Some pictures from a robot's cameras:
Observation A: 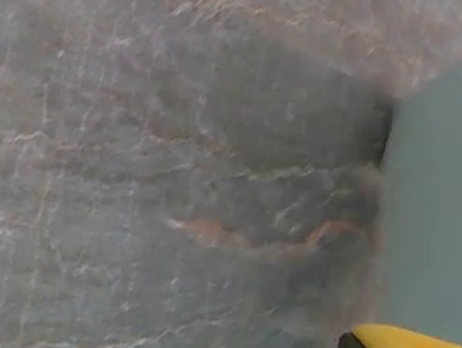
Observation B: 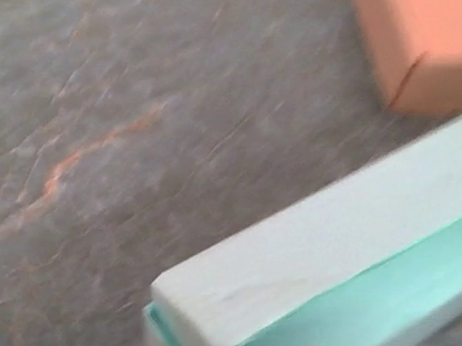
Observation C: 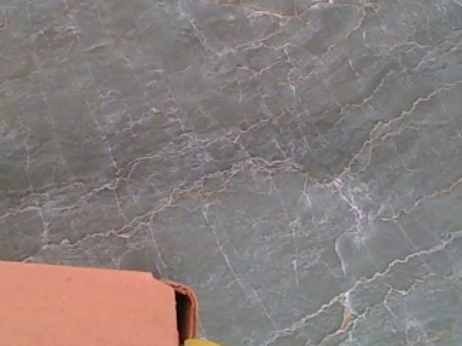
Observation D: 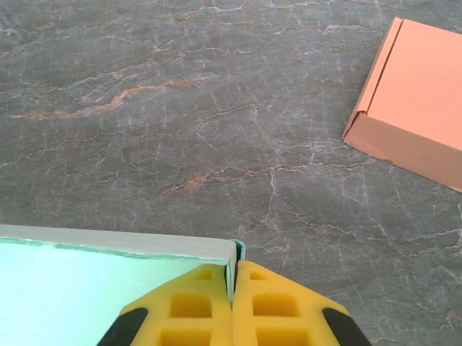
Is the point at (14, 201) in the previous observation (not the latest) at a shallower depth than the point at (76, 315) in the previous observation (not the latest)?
no
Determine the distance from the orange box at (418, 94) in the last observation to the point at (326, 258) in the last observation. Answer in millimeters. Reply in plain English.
The estimated distance from the point at (326, 258) in the last observation to the orange box at (418, 94) in the last observation is 132 millimetres.
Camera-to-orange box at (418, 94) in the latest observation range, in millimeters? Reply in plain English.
The depth at the orange box at (418, 94) in the latest observation is 196 millimetres.
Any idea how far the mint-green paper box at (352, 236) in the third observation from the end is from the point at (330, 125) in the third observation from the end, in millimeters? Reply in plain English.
The actual distance between the mint-green paper box at (352, 236) in the third observation from the end and the point at (330, 125) in the third observation from the end is close to 189 millimetres.
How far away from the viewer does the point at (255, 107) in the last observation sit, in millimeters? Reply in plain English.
The depth of the point at (255, 107) in the last observation is 249 millimetres.
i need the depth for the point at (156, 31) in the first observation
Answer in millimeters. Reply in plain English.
Seen from the camera, the point at (156, 31) in the first observation lies at a depth of 243 millimetres.
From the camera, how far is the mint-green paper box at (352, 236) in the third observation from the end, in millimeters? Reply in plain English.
Relative to the camera, the mint-green paper box at (352, 236) in the third observation from the end sits at a depth of 130 millimetres.
